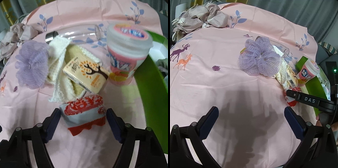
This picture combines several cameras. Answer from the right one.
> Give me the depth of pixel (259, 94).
Its depth is about 20.0 cm.
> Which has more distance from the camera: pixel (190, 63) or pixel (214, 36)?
That would be pixel (214, 36).
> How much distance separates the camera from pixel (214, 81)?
Approximately 18.0 cm.
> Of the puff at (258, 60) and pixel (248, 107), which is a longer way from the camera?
That would be the puff at (258, 60).
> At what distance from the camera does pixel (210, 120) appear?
It's 7.9 cm away.
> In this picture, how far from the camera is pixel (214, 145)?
The depth is 10.1 cm.
